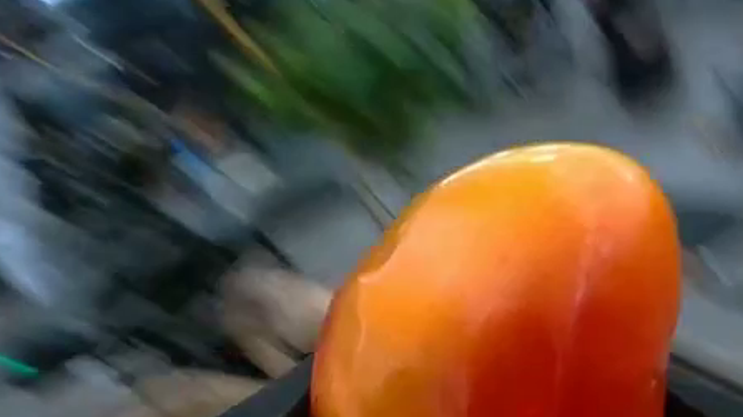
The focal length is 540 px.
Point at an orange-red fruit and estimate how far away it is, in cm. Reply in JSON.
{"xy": [497, 371], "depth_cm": 8.5}
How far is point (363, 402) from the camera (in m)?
0.090
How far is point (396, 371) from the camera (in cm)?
8.8
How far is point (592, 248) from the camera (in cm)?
8.6
